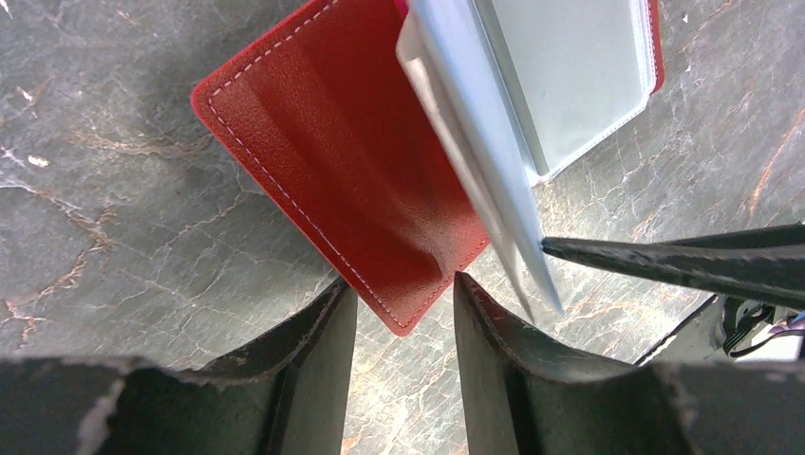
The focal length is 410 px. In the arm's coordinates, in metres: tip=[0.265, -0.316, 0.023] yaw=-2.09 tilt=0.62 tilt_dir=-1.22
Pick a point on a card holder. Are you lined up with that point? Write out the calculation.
Card holder: at (308, 106)
Going straight down, the gripper lands at: (403, 279)
Error right in the image ≈ -0.031 m
Error up in the image ≈ 0.064 m
Image right, in the arm's axes = (cos(yaw), sin(yaw)) = (cos(-2.09), sin(-2.09)) = (-0.496, -0.868)
Image up, in the arm's axes = (-sin(yaw), cos(yaw)) = (0.868, -0.496)
Move = error right × image right + error up × image up = -0.031 × (-0.496, -0.868) + 0.064 × (0.868, -0.496) = (0.071, -0.005) m
Target = tip + move = (0.265, -0.316) + (0.071, -0.005) = (0.336, -0.321) m
Length of the move = √(0.071² + (-0.005)²) = 0.071 m
Lined up (within 0.02 m)? 0.071 ≥ 0.02, so no
